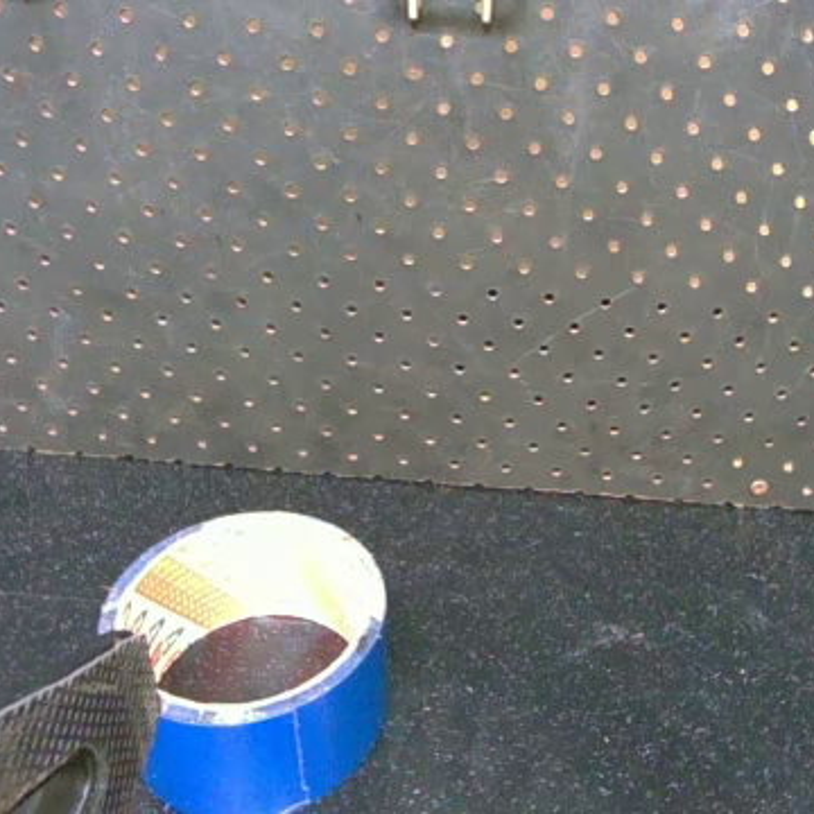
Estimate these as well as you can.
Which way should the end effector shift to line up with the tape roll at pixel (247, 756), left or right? Left
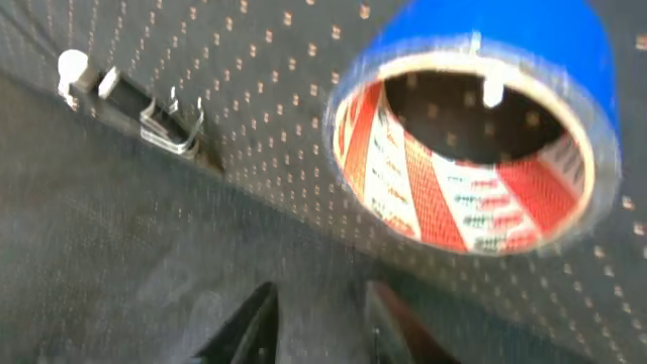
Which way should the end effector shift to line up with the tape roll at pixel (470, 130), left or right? Right
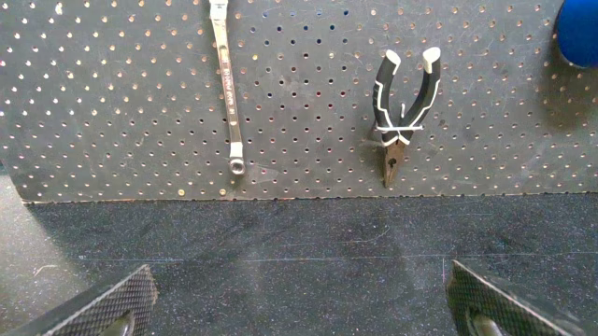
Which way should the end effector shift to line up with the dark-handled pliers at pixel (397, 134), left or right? Right
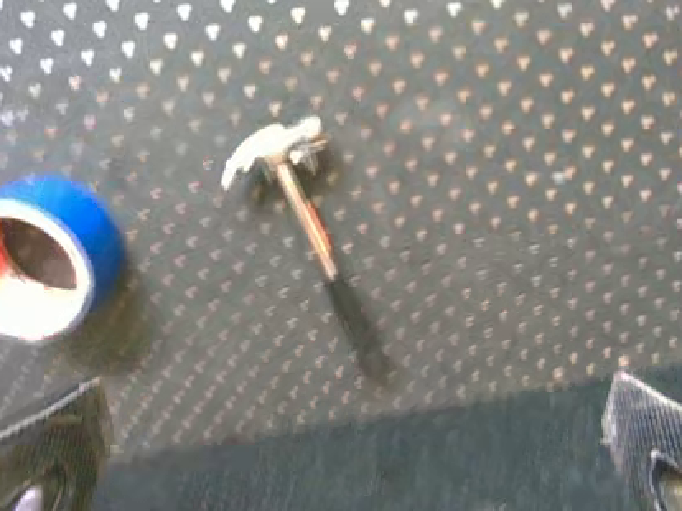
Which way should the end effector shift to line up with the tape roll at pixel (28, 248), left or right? Left
